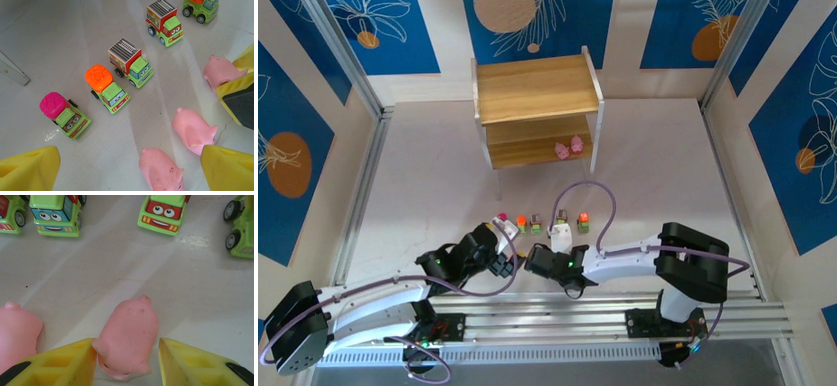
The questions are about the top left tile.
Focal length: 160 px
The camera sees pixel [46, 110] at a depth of 15.9 cm.
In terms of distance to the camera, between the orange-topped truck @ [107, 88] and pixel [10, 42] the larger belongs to pixel [10, 42].
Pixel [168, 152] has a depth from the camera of 16.1 cm.
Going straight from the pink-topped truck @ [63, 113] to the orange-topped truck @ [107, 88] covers 5.1 cm.
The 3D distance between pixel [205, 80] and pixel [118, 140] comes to 12.5 cm.
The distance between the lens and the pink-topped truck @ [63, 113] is 15.9 cm.
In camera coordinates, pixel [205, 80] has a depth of 18.7 cm.
